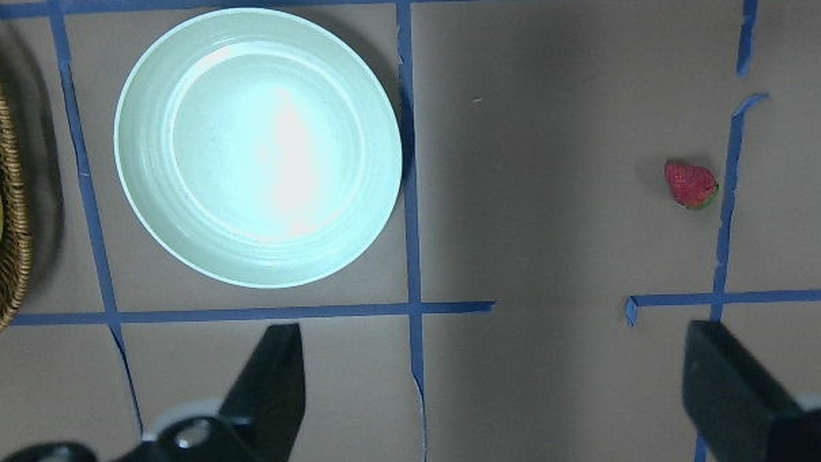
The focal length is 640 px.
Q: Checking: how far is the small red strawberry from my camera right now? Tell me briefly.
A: 45.2 centimetres.
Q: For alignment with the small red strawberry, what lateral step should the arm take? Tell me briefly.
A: Best guess: 15.8 centimetres right.
